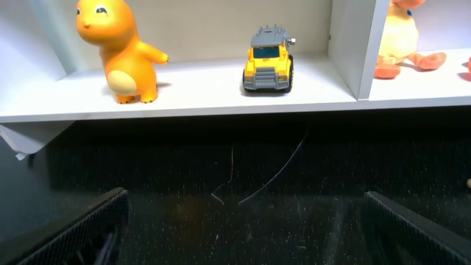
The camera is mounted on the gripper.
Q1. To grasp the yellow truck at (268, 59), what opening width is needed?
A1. To grasp the yellow truck at (268, 59), the gripper must open about 5.7 cm.

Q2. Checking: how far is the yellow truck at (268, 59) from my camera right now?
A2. Measured from the camera, the yellow truck at (268, 59) is 28.9 cm away.

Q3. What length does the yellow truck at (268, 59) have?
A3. Tip to tip, the yellow truck at (268, 59) measures about 8.2 cm.

